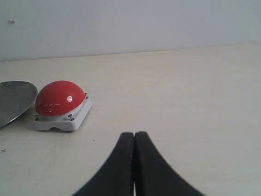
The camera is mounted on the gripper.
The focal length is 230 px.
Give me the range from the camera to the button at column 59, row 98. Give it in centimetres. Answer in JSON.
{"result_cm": 40}
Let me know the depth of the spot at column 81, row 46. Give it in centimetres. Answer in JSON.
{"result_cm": 70}
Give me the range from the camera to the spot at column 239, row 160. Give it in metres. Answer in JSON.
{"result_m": 0.33}
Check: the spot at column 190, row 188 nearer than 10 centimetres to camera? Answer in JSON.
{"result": true}
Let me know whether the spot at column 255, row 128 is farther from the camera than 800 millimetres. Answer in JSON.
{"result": false}
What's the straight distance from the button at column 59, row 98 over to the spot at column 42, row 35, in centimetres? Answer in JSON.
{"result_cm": 37}
